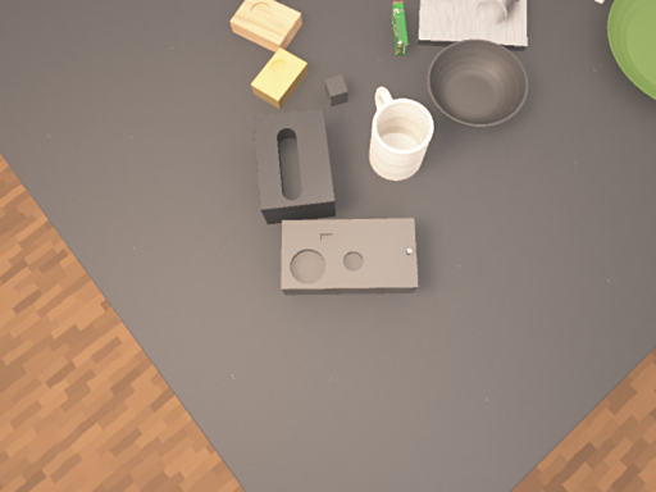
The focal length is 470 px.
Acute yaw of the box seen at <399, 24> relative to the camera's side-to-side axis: 86 degrees
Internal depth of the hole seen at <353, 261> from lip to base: 7 millimetres
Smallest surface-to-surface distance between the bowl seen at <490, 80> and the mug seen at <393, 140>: 36 millimetres
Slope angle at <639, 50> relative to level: 0 degrees
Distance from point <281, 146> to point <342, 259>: 164 millimetres
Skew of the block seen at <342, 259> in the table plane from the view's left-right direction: 1 degree
